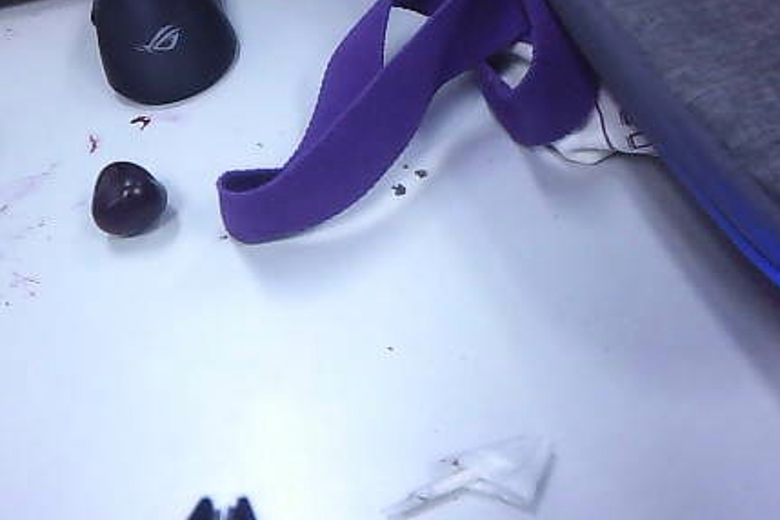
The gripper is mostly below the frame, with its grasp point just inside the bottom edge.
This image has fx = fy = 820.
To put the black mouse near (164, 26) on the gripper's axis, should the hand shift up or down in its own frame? Down.
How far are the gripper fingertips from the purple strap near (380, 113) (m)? 0.212 m.
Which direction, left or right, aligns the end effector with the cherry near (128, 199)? Left.
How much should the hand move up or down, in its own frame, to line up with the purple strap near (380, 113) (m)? Down: 0.051 m.
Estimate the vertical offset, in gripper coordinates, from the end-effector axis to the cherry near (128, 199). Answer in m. Down: 0.087 m.
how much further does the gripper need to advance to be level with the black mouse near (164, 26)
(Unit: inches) 12.4 in.
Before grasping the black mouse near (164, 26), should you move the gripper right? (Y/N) N.
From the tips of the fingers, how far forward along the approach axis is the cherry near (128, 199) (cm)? 19.9 cm.
